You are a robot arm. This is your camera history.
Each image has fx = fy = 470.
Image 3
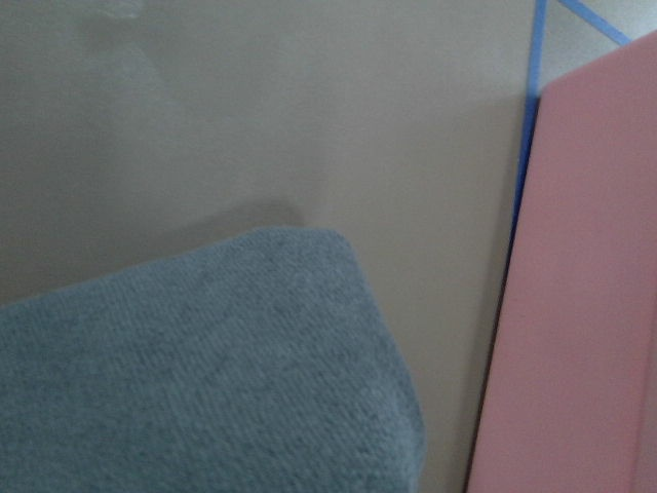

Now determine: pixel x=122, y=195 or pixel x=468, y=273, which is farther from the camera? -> Pixel x=468, y=273
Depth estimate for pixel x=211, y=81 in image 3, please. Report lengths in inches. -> 7.9 inches
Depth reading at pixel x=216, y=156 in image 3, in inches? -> 7.8 inches
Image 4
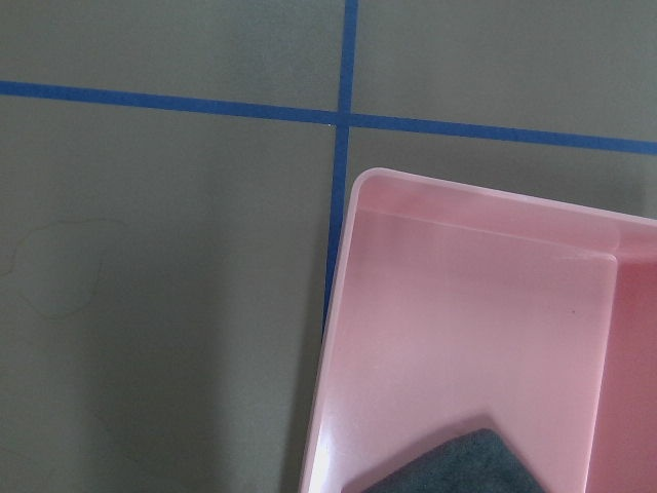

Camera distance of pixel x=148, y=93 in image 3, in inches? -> 7.4 inches
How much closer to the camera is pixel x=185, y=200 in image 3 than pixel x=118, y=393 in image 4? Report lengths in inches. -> 6.0 inches
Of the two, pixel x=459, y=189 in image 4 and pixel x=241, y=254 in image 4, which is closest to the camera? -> Pixel x=459, y=189 in image 4
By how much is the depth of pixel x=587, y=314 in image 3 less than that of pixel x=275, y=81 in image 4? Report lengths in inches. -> 5.2 inches
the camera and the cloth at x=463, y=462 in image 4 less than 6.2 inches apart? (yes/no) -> No
